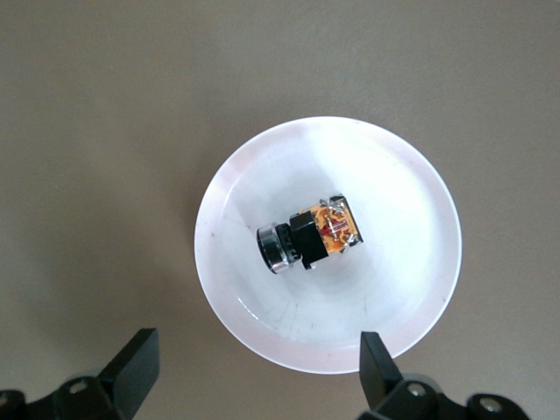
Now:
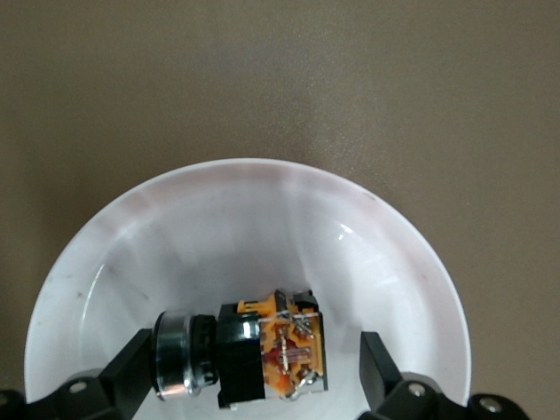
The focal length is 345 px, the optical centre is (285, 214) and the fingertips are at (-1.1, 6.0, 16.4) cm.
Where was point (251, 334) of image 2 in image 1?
[309, 221]
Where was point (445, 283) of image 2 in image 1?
[423, 162]
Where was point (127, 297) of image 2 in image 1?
[238, 230]
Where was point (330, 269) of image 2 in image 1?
[350, 177]
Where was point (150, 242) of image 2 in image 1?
[241, 194]
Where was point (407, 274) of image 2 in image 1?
[401, 164]
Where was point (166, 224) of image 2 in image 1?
[247, 180]
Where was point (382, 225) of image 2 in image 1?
[374, 140]
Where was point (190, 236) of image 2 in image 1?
[262, 183]
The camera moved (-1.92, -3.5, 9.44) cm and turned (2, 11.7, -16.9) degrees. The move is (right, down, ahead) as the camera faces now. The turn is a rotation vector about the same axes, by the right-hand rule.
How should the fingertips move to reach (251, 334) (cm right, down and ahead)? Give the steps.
Same point in image 1: (309, 221)
Lens distortion: small
Corrected for the turn = (309, 221) rotated by (-2, -11.7, 16.9) degrees = (234, 229)
Disparity in y = 229 - 334 = -105 px
Pixels from centre = 229 - 214 = 15 px
Depth = (focal length · move down - pixels from centre · move ahead) / disparity = (345 · (-3.5) - 15 · 9.44) / (-105) = (-1207.5 - 141.6) / (-105) = -1349.1 / (-105) = 12.8 cm
Right of the camera = (x - centre x) · depth / focal length = (251 - 285) · 12.8 / 345 = -1.3 cm
Down from the camera = (y - centre y) · depth / focal length = (334 - 214) · 12.8 / 345 = 4.5 cm
Offset = (right, down, depth) - fingertips = (-1.3, 4.5, 12.8) - (-1.1, 6.0, 16.4) = (-0.2, -1.5, -3.6) cm
Would the fingertips close on that exact spot? no
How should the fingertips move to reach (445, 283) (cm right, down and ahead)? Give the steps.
Same point in image 1: (423, 162)
Lens distortion: small
Corrected for the turn = (423, 162) rotated by (-2, -11.7, 16.9) degrees = (354, 207)
Disparity in x = 354 - 445 = -91 px
Pixels from centre = 354 - 285 = 69 px
Depth = (focal length · move right - pixels from centre · move ahead) / disparity = (345 · (-1.92) - 69 · 9.44) / (-91) = (-662.4 - 651.36) / (-91) = -1313.76 / (-91) = 14.4 cm
Right of the camera = (x - centre x) · depth / focal length = (445 - 285) · 14.4 / 345 = 6.7 cm
Down from the camera = (y - centre y) · depth / focal length = (283 - 214) · 14.4 / 345 = 2.9 cm
Offset = (right, down, depth) - fingertips = (6.7, 2.9, 14.4) - (-1.1, 6.0, 16.4) = (7.8, -3.1, -2.0) cm
Would the fingertips close on that exact spot? no
